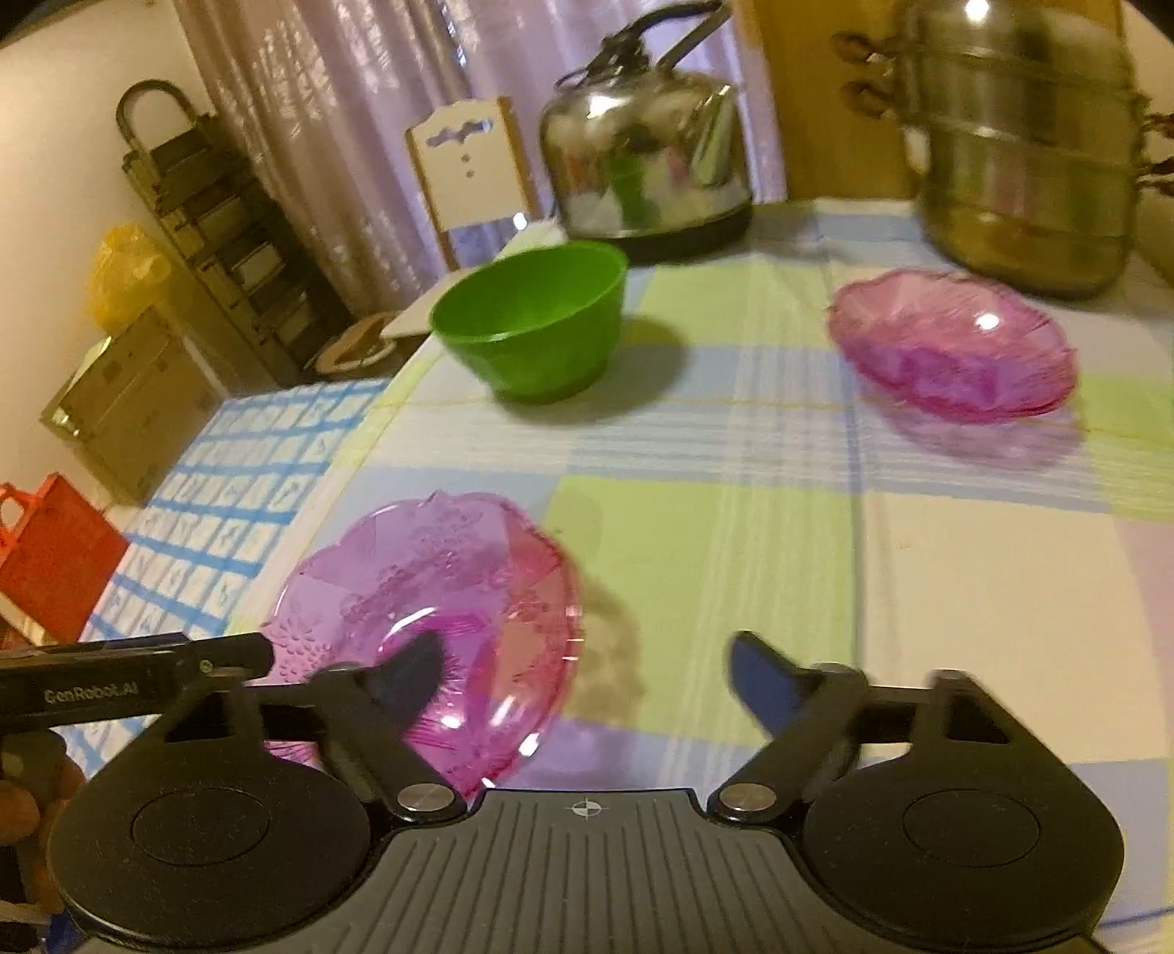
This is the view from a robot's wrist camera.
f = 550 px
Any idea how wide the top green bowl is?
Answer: About 11.7 centimetres
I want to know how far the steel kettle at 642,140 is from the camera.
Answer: About 42.3 centimetres
